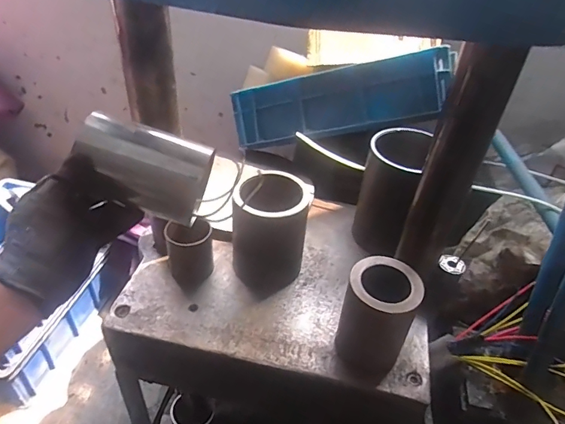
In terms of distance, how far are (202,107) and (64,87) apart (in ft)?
1.39

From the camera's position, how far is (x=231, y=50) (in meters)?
1.09

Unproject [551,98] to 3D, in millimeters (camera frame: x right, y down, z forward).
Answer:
(668, -282, 1060)

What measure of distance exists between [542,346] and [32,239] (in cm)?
63.1

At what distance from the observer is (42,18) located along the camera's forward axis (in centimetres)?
112.4

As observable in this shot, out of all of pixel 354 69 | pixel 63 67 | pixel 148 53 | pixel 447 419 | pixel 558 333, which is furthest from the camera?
pixel 63 67

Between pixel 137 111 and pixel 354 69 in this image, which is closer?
pixel 137 111

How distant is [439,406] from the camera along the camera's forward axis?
0.67 m

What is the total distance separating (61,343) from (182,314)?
22.91 inches

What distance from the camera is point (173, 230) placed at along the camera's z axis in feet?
2.17

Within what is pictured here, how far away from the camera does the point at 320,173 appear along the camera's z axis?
0.91 metres

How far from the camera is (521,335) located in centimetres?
62.7

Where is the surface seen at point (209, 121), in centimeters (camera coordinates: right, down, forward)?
(-21.0, -25.8, 121.2)

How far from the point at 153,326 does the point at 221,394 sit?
31.7cm

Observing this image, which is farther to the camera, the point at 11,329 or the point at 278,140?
the point at 278,140

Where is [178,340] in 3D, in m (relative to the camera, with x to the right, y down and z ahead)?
(-0.145, 0.179, 0.591)

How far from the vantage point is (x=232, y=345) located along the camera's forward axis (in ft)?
1.93

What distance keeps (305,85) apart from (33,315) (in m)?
0.63

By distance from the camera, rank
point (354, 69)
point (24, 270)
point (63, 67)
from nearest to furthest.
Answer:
point (24, 270) → point (354, 69) → point (63, 67)

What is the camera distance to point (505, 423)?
634 millimetres

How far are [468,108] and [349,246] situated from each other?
34.0cm

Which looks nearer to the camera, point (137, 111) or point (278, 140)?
point (137, 111)

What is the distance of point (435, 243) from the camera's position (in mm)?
588
